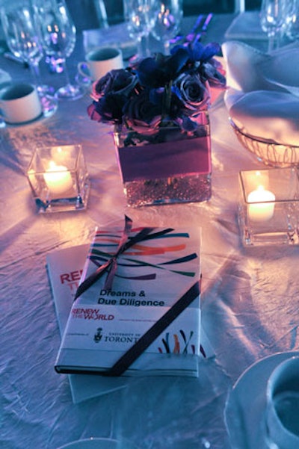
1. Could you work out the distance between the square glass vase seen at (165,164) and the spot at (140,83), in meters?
about 0.117 m
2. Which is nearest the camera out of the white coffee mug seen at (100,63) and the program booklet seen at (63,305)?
the program booklet
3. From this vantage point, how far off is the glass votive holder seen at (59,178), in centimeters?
about 91.6 cm
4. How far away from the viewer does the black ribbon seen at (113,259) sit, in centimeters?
about 79.7 cm
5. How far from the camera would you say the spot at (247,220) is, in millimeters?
about 838 mm
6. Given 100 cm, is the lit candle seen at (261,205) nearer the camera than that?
yes
